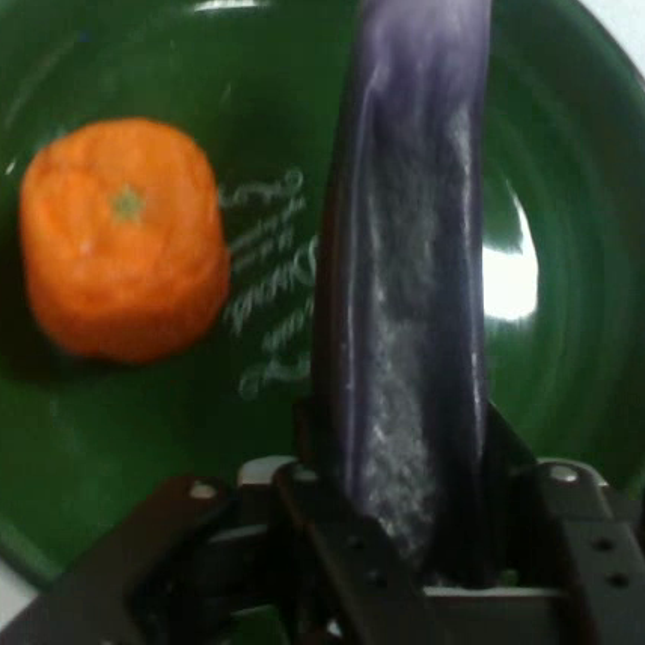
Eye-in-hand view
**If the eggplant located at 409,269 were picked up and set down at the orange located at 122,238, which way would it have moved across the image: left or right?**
left

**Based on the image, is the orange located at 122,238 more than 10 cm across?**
no

